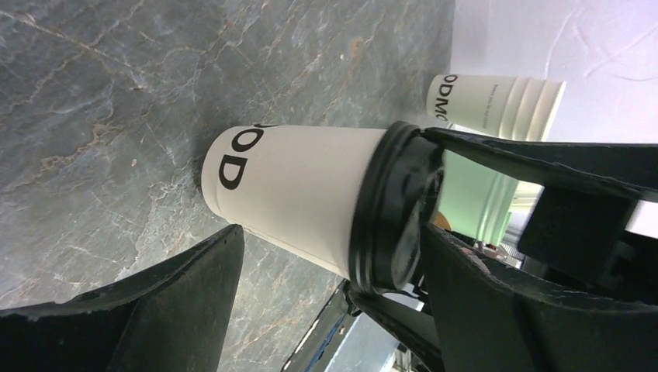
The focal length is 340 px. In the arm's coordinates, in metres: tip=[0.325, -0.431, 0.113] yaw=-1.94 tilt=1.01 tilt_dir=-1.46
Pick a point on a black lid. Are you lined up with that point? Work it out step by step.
Black lid: pixel (398, 194)
Where the gripper would land if it went straight down: (311, 221)
Error right in the picture ~ 0.017 m
Error up in the picture ~ 0.018 m
Picture right, in the arm's axes = (cos(yaw), sin(yaw)) = (cos(-1.94), sin(-1.94)) = (-0.361, -0.933)
Picture up, in the arm's axes = (-sin(yaw), cos(yaw)) = (0.933, -0.361)
Move = error right * picture right + error up * picture up = 0.017 * (-0.361, -0.933) + 0.018 * (0.933, -0.361) = (0.011, -0.022) m
New position = tip + move = (0.325, -0.431) + (0.011, -0.022) = (0.336, -0.453) m
Distance to move = sqrt(0.011**2 + (-0.022)**2) = 0.025 m
Lined up (within 0.02 m)? 0.025 >= 0.02, so no
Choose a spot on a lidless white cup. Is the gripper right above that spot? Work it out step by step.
Lidless white cup: pixel (503, 106)
Where the gripper would land if it went straight down: (311, 221)
Error right in the picture ~ 0.373 m
Error up in the picture ~ -0.022 m (as if seen from straight overhead; perspective puts the point's pixel above the landing spot)
Picture right, in the arm's axes = (cos(yaw), sin(yaw)) = (cos(-1.94), sin(-1.94)) = (-0.361, -0.933)
Picture up, in the arm's axes = (-sin(yaw), cos(yaw)) = (0.933, -0.361)
Move = error right * picture right + error up * picture up = 0.373 * (-0.361, -0.933) + (-0.022) * (0.933, -0.361) = (-0.155, -0.340) m
New position = tip + move = (0.325, -0.431) + (-0.155, -0.340) = (0.170, -0.771) m
Distance to move = sqrt((-0.155)**2 + (-0.340)**2) = 0.374 m
Lined up (within 0.02 m)? 0.374 >= 0.02, so no
